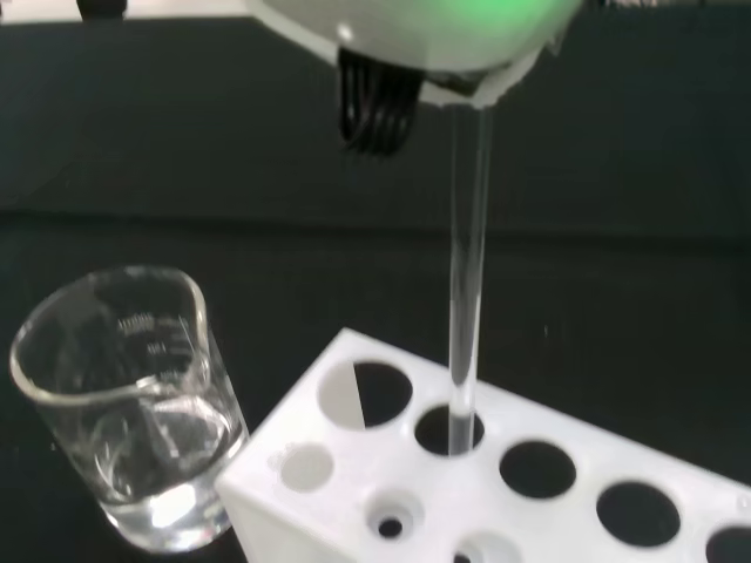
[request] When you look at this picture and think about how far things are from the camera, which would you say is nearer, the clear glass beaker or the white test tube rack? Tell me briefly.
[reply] The white test tube rack, I think.
